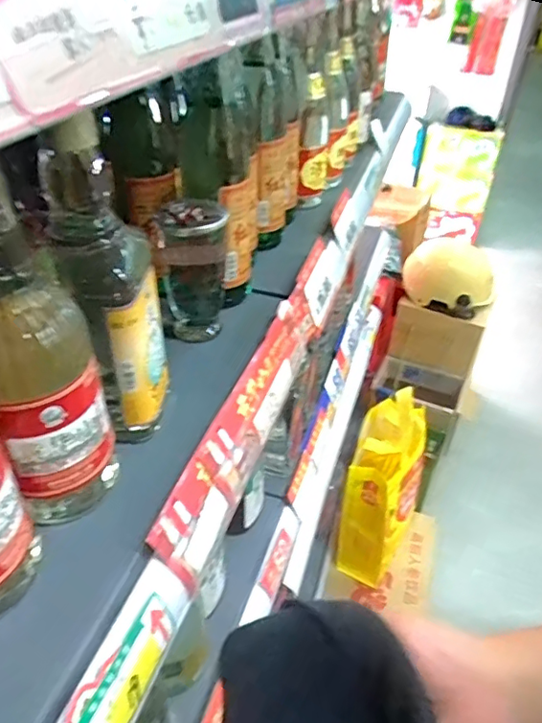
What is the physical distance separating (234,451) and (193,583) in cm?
10.0

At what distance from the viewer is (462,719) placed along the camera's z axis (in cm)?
30.8

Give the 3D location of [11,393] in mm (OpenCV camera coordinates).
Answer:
(-157, 19, 346)

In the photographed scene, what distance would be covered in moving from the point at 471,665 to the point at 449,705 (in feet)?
0.077

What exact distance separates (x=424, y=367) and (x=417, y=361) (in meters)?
0.030

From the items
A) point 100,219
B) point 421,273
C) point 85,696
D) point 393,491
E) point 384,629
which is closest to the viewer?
point 85,696

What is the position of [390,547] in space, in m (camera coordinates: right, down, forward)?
(0.284, 0.441, 1.362)

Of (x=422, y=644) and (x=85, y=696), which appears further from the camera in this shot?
(x=422, y=644)

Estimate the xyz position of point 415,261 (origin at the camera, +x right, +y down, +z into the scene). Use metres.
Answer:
(0.415, -0.288, 1.648)

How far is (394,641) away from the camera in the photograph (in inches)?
12.15

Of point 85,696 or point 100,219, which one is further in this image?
point 100,219

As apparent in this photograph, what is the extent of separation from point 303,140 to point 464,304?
1.002m

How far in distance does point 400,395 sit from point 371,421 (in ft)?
0.376

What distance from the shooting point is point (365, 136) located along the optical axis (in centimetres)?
92.1

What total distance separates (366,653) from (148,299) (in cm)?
25.1

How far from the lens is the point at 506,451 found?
5.944ft

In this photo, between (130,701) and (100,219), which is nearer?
(130,701)

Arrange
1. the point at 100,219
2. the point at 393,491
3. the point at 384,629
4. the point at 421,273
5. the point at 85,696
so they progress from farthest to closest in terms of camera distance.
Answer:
the point at 421,273 → the point at 393,491 → the point at 100,219 → the point at 384,629 → the point at 85,696

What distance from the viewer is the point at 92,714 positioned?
27.8 cm

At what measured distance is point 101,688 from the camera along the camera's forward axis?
286mm

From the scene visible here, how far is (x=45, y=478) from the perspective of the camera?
335 millimetres

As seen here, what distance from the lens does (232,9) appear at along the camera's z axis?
0.816ft

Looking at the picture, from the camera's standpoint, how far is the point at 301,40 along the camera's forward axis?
0.644 meters
